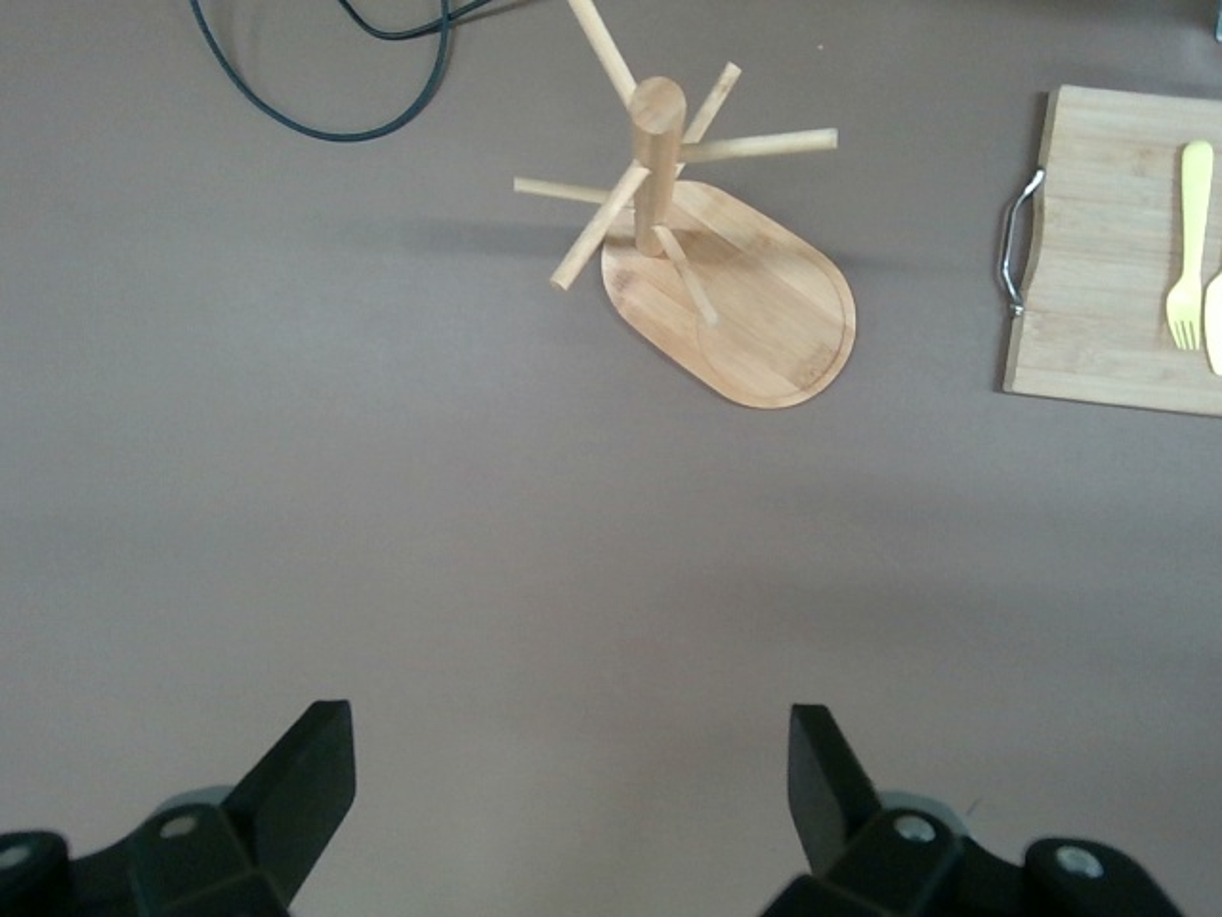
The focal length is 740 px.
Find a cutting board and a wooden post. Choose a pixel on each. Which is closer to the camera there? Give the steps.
Cutting board: pixel (1093, 339), depth ≈ 58.7 cm
Wooden post: pixel (655, 106), depth ≈ 31.6 cm
Compare the depths: 31.6 < 58.7
Answer: wooden post
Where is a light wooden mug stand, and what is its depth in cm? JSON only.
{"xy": [745, 304], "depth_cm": 60.0}
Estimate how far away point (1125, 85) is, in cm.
58.3
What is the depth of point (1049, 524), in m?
0.616
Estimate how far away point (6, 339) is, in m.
0.625
